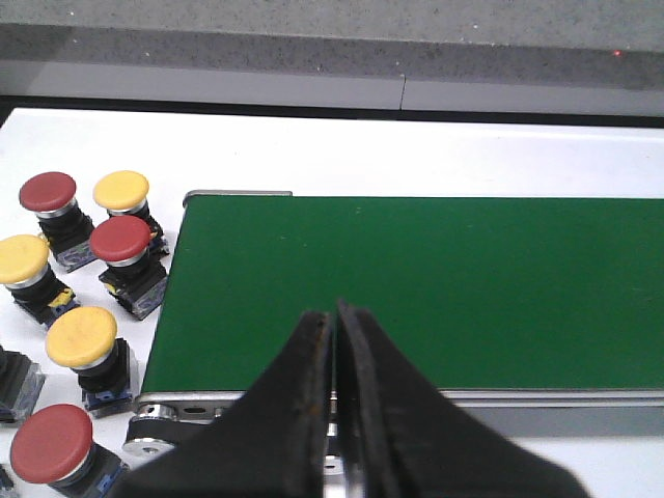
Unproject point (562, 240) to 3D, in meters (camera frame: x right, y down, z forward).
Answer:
(0.160, 0.010, 0.356)

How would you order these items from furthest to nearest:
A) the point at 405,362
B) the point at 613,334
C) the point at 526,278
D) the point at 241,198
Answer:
1. the point at 241,198
2. the point at 526,278
3. the point at 613,334
4. the point at 405,362

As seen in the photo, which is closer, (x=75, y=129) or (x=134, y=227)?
(x=134, y=227)

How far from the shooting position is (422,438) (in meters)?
0.066

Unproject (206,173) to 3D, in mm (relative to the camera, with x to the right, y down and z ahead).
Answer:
(-120, -50, 485)

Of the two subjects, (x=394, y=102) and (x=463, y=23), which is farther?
(x=394, y=102)

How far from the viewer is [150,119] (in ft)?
1.761

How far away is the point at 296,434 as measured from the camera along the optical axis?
0.219 ft

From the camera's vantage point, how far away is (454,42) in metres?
0.477

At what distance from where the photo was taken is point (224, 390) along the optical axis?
27.7 centimetres

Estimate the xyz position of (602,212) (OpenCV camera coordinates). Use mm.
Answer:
(196, -10, 374)

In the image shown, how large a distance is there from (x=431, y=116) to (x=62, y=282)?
1.266 feet

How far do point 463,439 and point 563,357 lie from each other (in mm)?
263

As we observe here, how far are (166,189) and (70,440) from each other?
0.260m

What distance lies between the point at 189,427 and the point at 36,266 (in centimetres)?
14.8

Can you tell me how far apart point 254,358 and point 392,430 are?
233 mm

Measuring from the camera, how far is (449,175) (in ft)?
1.619

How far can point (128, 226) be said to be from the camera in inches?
13.50

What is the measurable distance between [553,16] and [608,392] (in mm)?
384

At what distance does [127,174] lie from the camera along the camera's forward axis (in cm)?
37.5

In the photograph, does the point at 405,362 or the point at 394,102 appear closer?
the point at 405,362

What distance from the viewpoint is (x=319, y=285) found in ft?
1.064

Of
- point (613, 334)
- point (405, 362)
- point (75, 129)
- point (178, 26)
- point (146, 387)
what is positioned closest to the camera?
point (405, 362)
